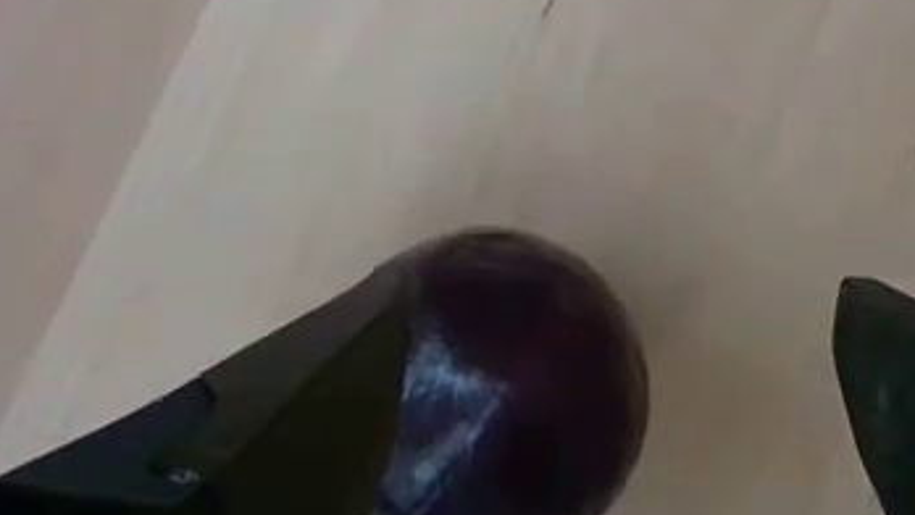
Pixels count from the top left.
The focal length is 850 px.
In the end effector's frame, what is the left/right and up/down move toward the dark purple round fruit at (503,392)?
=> Jog 1.9 centimetres left and 3.7 centimetres down.
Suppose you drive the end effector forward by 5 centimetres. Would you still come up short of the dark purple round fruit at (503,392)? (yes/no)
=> No
